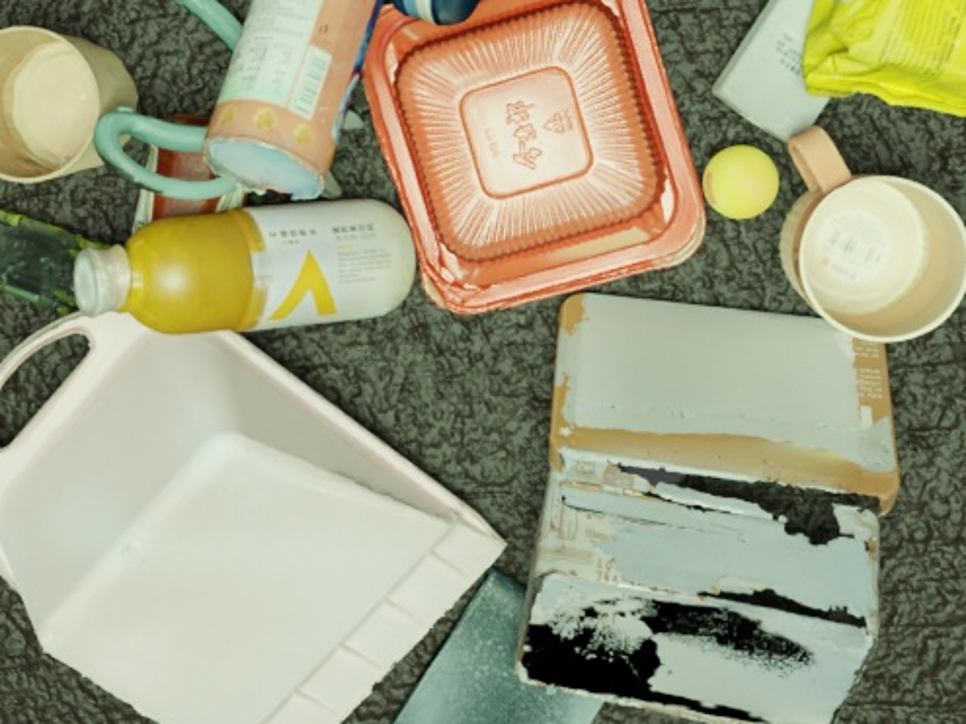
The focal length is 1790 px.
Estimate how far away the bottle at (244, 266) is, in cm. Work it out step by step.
Opposite edges: (73, 285), (415, 253)
Physical size ≈ 18.7 cm
Size in pixels = √((415 - 73)² + (285 - 253)²) = 343 px
Distance = focal length · physical size / size in pixels = 1790 · 18.7 / 343 = 97.6 cm
